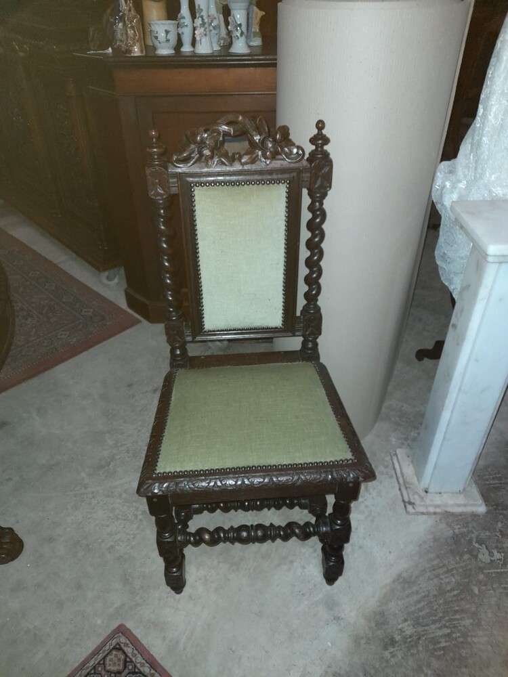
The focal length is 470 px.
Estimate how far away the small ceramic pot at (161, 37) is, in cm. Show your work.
Opposite edges: (163, 20), (163, 55)
True size: about 14.2 cm
Size in the image = 55 - 20 = 35 px
Distance = focal length * true size / size in the image = 470 * 14.2 / 35 = 190.7 cm
